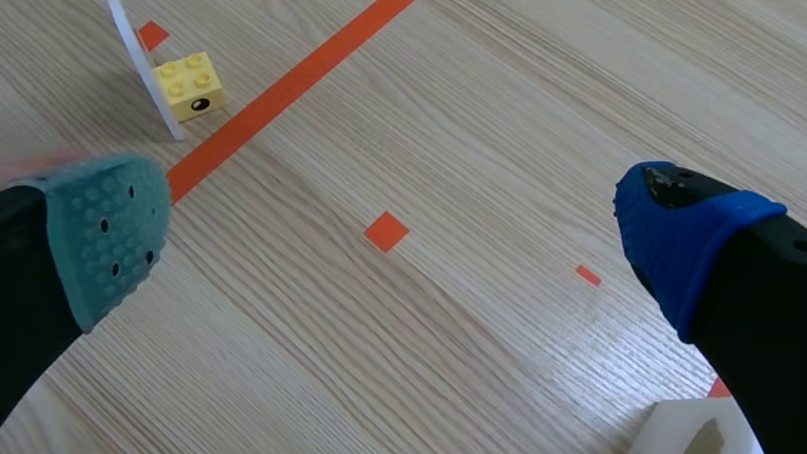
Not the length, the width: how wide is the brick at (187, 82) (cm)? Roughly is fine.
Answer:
3 centimetres
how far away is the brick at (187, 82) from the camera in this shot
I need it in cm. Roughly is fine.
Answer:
34 centimetres
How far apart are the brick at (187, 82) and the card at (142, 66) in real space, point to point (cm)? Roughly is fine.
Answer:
3 centimetres
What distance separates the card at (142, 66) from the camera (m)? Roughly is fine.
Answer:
0.32 metres
